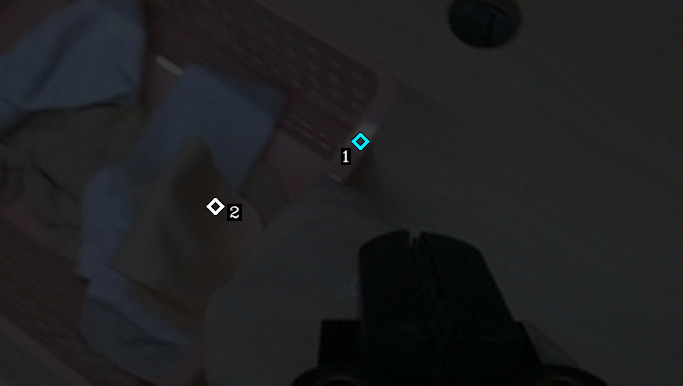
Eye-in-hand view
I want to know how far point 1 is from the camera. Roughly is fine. 32cm
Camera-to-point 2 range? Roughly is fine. 36cm
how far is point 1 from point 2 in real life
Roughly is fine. 10cm
